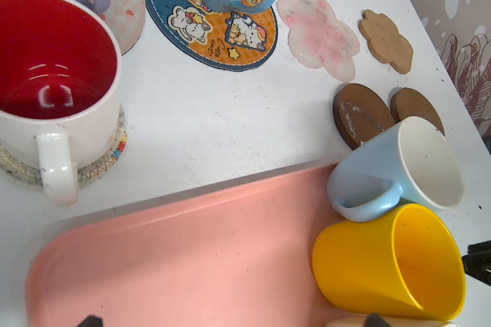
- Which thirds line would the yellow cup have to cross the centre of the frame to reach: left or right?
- Left.
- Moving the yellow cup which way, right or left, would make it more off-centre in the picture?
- Right.
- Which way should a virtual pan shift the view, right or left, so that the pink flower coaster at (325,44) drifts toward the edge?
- Left.
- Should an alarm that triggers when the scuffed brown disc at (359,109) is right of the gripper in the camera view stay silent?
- No.
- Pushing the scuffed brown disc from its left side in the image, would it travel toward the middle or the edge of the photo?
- The edge.
